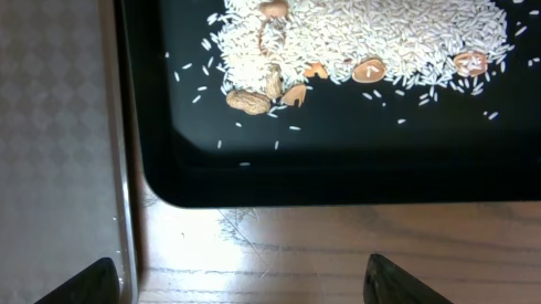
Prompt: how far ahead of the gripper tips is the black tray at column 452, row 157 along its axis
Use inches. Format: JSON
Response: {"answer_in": 5.6}

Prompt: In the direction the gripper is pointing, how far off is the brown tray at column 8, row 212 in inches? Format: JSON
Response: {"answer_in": 5.8}

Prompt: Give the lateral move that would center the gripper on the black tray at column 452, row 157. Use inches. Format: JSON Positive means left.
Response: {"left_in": -5.6}

